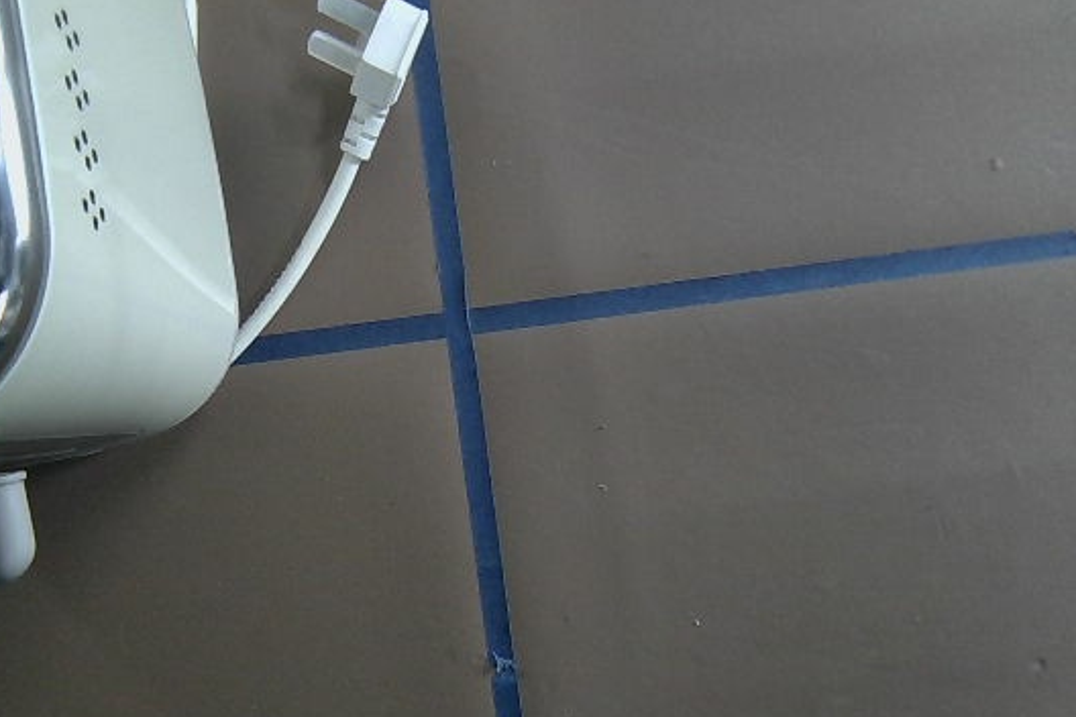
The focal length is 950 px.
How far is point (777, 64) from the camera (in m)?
0.350
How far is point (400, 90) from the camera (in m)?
0.353
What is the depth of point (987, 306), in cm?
35.5
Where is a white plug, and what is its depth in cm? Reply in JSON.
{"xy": [378, 60], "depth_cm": 32.4}
